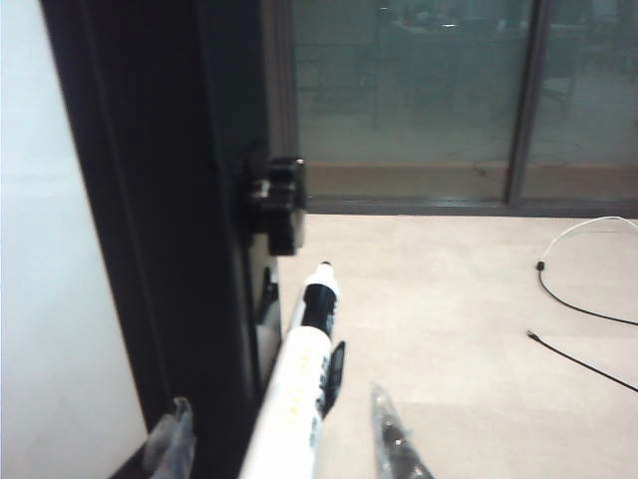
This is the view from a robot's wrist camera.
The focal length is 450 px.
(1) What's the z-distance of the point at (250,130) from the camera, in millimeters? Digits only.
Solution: 90
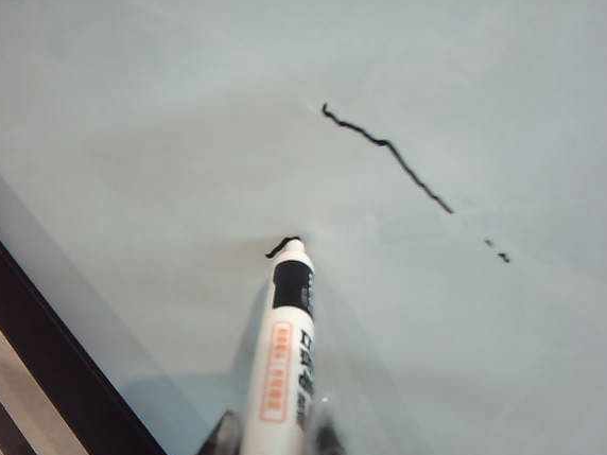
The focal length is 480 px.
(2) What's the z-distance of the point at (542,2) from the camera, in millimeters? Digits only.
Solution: 118
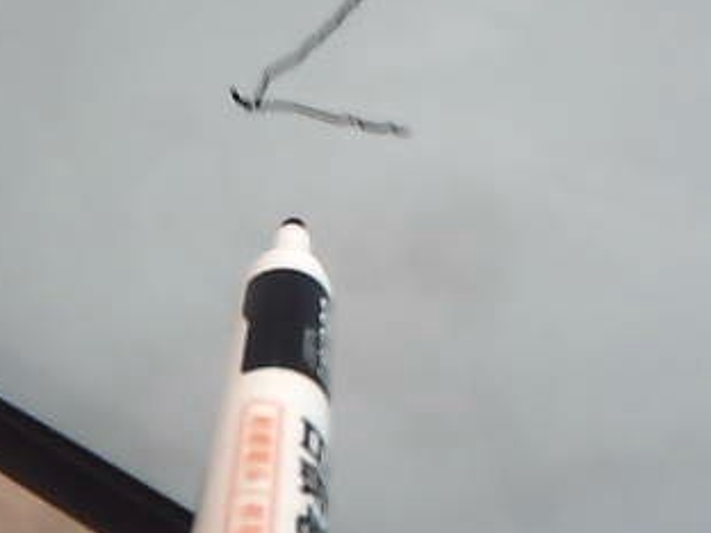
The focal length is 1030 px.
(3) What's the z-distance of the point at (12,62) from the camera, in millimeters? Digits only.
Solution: 479
